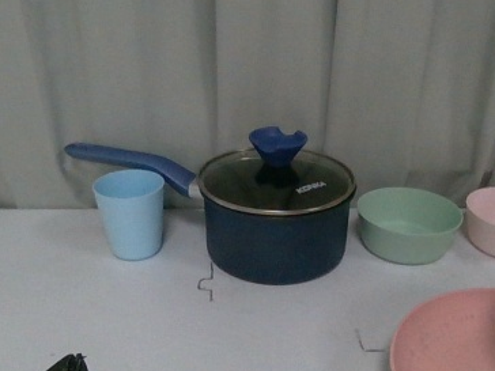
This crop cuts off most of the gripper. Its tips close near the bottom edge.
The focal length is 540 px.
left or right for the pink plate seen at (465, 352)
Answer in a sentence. From the hand's current position, the pink plate seen at (465, 352) is to the right.
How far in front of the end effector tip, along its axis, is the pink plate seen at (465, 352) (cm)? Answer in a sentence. The fingertips would come level with the pink plate seen at (465, 352) after a forward move of 27.5 cm.
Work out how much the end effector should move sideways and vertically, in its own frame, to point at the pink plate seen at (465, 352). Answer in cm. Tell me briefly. Shift 17.5 cm right and 24.0 cm down.
